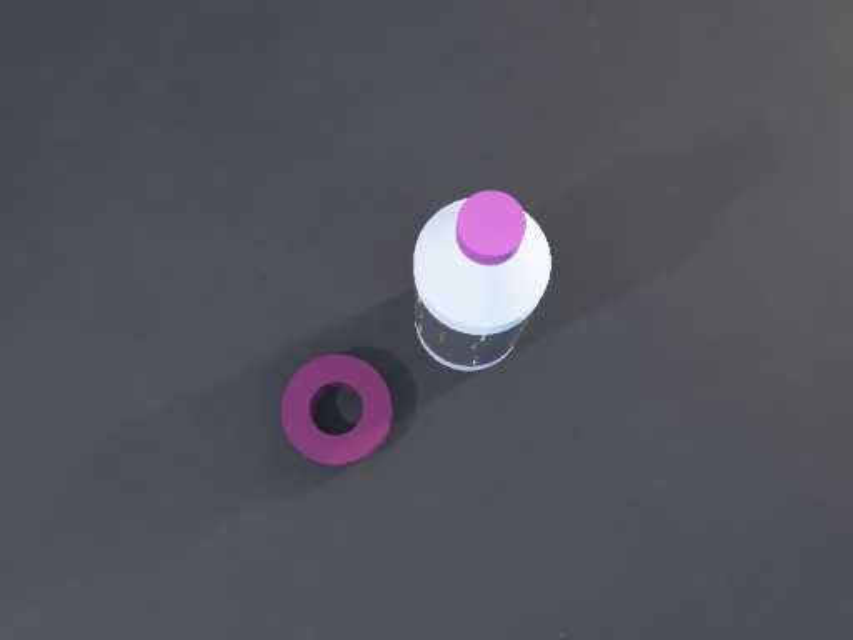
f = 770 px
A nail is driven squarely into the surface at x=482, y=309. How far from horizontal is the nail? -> about 32°
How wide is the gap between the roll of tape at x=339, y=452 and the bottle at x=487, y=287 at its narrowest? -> about 3.4cm
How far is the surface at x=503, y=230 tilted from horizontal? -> about 0°
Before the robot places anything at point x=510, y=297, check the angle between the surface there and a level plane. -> about 58°
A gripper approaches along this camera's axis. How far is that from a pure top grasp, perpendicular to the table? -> about 14°
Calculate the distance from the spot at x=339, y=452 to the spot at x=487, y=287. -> about 15.6cm
